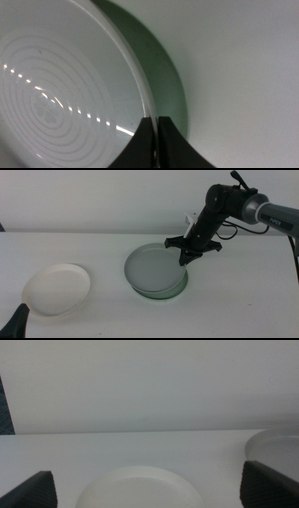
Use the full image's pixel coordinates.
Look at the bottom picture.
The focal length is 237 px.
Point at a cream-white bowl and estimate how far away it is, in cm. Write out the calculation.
Position in the image: (140, 494)
Edges: (81, 492), (198, 492)
Apparent span = 198 - 81 = 117 px
Physical span ≈ 19.2 cm
Depth = focal length · physical span / apparent span = 237 · 19.2 / 117 = 38.9 cm
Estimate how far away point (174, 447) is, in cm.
54.3
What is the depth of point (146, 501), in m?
0.39
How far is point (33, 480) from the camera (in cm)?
10.0
